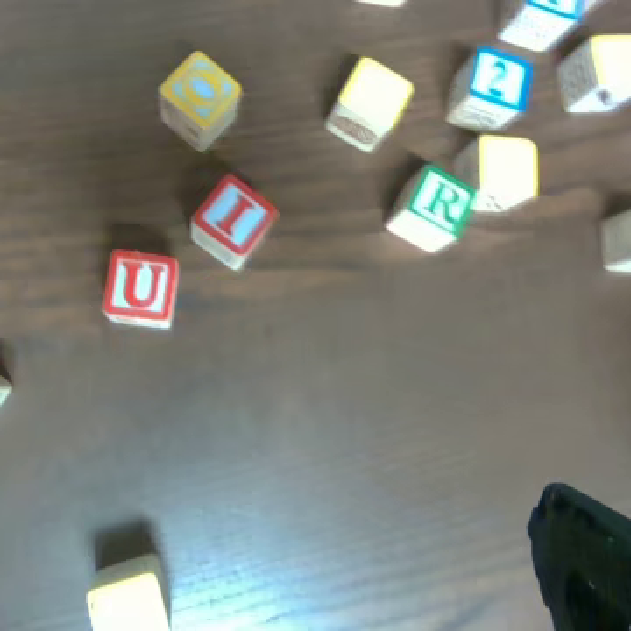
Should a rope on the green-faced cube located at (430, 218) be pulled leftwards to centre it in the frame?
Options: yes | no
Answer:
yes
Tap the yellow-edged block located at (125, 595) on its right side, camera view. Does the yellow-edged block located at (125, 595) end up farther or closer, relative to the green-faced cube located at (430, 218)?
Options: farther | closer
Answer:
farther
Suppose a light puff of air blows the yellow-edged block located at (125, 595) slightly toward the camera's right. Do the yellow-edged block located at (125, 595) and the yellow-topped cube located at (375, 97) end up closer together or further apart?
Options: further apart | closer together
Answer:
closer together
